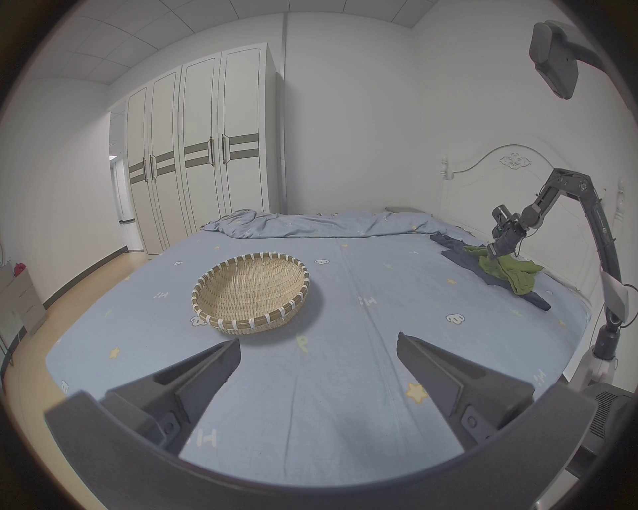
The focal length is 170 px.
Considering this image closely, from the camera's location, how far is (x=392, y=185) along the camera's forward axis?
1822 millimetres

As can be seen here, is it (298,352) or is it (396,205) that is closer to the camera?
(298,352)

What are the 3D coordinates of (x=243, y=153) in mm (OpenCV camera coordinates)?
(-589, -793, 1159)

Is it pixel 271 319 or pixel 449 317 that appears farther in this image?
pixel 449 317

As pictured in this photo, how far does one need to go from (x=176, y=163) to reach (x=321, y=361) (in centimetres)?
178.4

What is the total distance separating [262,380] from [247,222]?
92.6 cm

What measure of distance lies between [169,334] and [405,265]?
2.438 feet

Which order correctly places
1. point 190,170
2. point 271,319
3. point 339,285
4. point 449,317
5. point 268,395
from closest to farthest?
point 268,395 < point 271,319 < point 449,317 < point 339,285 < point 190,170

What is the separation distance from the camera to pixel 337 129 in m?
1.541

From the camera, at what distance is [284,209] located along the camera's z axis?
73.10 inches

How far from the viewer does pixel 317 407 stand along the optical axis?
196 mm

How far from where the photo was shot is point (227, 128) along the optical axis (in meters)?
1.056

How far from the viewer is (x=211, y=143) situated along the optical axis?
3.572 ft

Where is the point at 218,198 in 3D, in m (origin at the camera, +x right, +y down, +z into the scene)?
(-0.844, -0.482, 1.284)

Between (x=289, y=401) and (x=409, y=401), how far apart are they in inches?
7.09

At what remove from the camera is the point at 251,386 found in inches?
8.65

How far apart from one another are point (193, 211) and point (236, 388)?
5.221ft

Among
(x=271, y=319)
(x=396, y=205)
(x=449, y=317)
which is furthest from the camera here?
(x=396, y=205)

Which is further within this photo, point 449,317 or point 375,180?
point 375,180

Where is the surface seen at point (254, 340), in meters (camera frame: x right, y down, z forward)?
(-0.126, 0.168, 0.308)

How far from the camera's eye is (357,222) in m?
0.948

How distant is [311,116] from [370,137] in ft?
2.135

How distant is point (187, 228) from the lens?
1.368m
